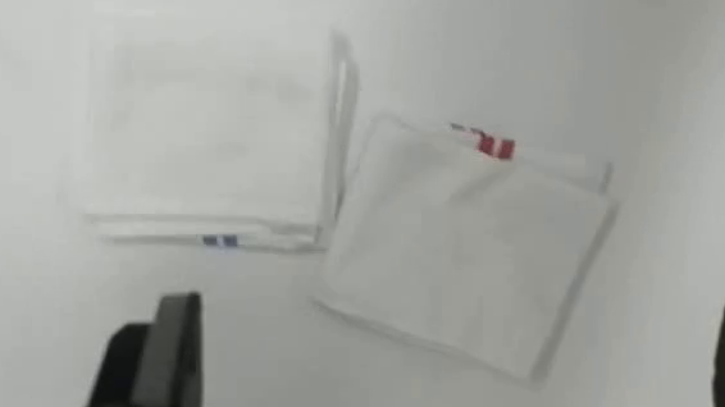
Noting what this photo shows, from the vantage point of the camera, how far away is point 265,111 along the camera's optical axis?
62.3 centimetres

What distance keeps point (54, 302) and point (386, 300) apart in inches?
9.46

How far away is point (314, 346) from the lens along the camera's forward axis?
0.689 metres

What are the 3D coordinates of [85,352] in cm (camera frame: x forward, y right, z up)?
(67.9, -20.6, -11.1)

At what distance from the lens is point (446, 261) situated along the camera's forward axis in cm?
66.2

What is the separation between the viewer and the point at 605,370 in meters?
0.713

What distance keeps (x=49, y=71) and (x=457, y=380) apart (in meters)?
0.368

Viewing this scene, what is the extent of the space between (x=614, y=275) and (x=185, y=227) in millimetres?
308

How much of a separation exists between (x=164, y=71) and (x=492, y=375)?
12.86 inches

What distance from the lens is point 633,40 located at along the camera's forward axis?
0.646 meters

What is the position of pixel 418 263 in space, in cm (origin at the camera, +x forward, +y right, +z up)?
(66.1, 3.8, -4.2)

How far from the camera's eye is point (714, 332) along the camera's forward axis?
0.709 metres

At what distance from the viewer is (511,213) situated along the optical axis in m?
0.656

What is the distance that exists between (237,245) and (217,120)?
0.306ft

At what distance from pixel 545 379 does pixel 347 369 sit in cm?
14.7

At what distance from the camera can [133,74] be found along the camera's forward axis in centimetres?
61.4

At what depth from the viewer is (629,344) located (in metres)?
0.708

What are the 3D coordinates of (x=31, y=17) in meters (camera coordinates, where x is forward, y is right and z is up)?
(0.609, -0.219, 0.124)
